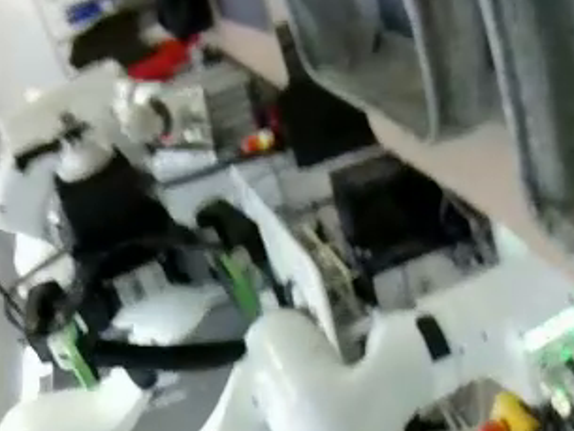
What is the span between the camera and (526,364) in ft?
2.519

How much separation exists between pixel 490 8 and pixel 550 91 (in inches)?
2.47

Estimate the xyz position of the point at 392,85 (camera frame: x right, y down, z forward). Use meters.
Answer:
(0.097, -0.118, 0.615)

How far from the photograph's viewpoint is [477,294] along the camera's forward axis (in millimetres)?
779

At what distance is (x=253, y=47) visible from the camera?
1.923 metres

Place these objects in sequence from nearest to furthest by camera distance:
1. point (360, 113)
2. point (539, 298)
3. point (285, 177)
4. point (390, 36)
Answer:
point (390, 36)
point (539, 298)
point (360, 113)
point (285, 177)

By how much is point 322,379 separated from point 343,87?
0.300 metres

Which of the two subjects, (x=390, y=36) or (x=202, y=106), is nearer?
(x=390, y=36)

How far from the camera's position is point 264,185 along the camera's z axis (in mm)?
2737

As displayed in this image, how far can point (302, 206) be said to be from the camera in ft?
9.804

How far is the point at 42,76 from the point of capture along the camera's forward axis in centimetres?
530.4

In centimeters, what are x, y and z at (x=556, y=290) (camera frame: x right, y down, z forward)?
(31.4, 7.7, 75.6)

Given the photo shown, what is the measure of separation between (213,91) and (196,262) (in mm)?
1767

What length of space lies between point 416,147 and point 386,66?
11.3cm

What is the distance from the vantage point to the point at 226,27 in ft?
6.958

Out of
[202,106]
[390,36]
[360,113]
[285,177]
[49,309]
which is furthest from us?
[285,177]

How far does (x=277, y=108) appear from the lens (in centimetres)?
181.1

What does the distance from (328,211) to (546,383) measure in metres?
2.217

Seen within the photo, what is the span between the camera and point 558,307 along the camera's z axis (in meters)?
0.749

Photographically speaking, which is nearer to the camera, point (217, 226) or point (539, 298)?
point (217, 226)

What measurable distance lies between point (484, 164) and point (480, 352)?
0.851 feet

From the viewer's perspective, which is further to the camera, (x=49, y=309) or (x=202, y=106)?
(x=202, y=106)

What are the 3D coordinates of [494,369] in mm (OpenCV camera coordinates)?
(248, 173, 775)
